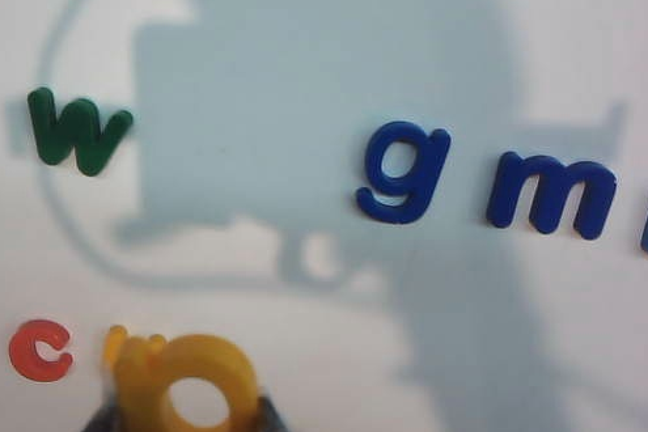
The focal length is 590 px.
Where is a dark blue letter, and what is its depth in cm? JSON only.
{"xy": [416, 183], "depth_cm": 18.3}
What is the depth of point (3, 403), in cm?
23.6
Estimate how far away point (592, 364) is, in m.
0.201
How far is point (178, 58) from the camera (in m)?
0.183
